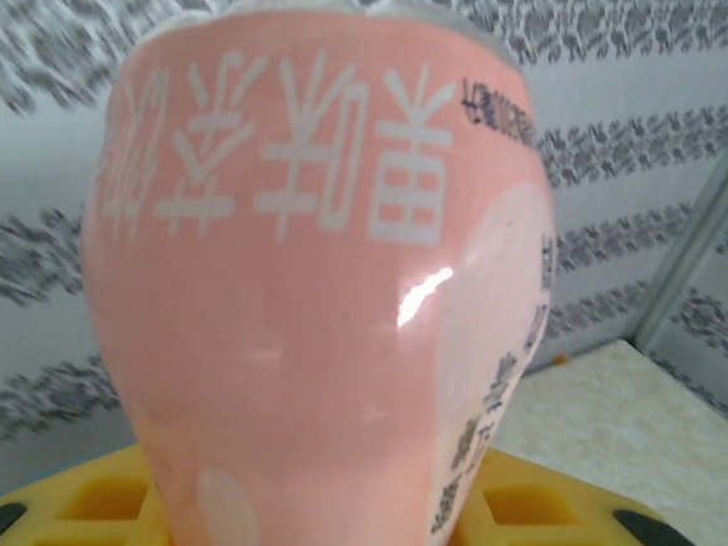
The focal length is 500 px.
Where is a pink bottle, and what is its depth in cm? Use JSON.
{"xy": [318, 227], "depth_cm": 5.3}
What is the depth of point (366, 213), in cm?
5.3
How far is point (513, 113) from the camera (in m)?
0.06
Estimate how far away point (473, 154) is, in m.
0.06
